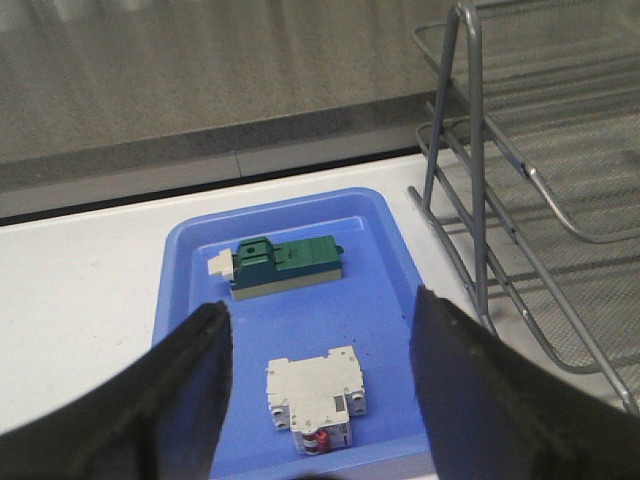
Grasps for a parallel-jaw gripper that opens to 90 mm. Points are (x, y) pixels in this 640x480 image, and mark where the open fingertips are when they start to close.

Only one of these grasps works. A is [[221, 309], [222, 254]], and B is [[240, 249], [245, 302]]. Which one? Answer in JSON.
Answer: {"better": "B", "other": "off_balance"}

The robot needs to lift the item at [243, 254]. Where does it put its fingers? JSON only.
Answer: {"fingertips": [[282, 240], [285, 294]]}

